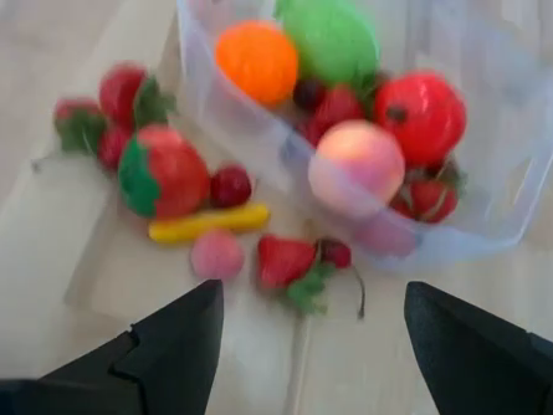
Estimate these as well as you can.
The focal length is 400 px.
1. With x increasing toward the image's left edge, which of the green ball at x=327, y=29 or the small strawberry at x=117, y=137 has the smaller x?
the green ball
2. Which direction, left or right from the camera's perspective, does the small strawberry at x=117, y=137 travel if someone pushes it directly away from the green ball at x=327, y=29?
left
